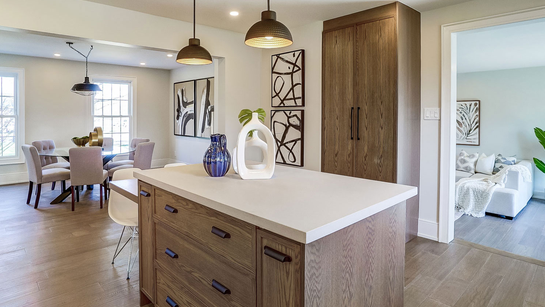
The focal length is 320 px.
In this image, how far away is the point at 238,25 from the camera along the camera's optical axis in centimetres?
405

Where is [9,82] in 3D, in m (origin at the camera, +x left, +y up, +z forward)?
(4.76, 1.28, 5.95)

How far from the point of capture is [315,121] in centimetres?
393

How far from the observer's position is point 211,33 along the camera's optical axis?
4.14 m

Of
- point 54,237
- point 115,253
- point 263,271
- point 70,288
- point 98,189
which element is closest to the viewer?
point 263,271

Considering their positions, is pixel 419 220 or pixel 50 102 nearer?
pixel 419 220

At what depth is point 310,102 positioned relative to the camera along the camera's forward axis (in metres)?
3.97

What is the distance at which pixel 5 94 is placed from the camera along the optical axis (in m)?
5.93

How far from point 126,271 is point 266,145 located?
5.57 feet

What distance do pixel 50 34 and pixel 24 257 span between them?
2045 millimetres

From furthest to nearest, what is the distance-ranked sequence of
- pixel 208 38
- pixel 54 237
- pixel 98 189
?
pixel 98 189, pixel 208 38, pixel 54 237

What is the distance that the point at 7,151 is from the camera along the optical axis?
603 centimetres

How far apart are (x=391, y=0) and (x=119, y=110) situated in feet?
20.4

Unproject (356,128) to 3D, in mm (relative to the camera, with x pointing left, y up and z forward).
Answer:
(-897, 271, 3436)

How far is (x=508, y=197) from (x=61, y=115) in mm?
7681

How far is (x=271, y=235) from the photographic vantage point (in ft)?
3.83

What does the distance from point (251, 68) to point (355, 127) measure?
6.03 feet

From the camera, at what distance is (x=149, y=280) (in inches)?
81.0

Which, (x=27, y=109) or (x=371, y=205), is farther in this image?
(x=27, y=109)

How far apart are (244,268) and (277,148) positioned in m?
3.11

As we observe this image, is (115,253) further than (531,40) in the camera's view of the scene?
No

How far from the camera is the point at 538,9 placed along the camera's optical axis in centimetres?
264

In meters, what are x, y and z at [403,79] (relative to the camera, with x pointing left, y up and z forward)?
(-1.28, 0.72, 3.13)
